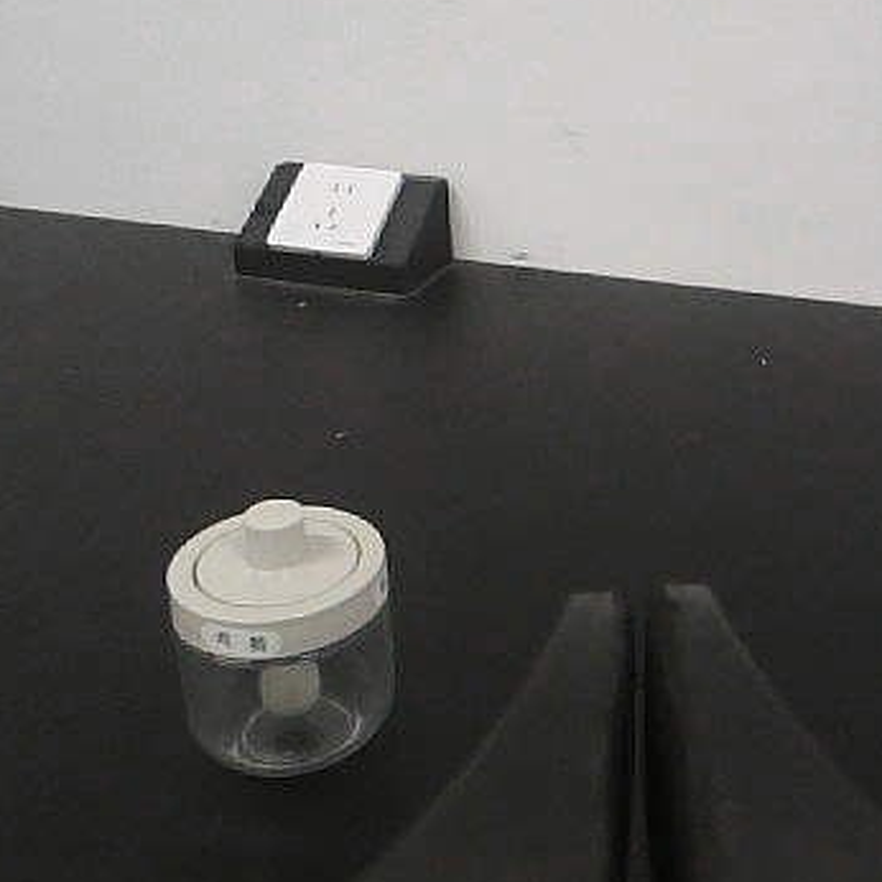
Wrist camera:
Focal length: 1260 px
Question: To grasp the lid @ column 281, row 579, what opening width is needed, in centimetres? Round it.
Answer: Approximately 8 centimetres.

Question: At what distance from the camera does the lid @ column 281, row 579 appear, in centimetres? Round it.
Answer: Approximately 47 centimetres.

